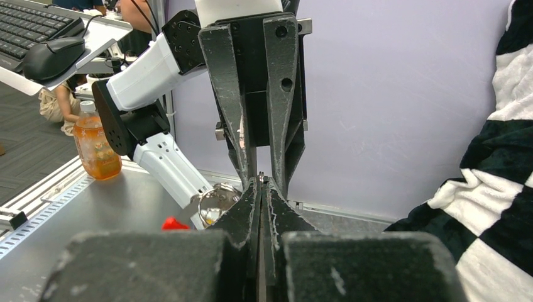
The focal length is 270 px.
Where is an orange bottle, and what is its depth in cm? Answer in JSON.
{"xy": [100, 160], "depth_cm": 68.7}
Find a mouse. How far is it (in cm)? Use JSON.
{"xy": [54, 55], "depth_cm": 40.8}
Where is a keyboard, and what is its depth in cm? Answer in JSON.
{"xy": [32, 25], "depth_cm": 48.4}
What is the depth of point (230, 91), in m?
0.177
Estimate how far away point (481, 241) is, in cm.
47.9
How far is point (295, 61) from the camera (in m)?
0.174
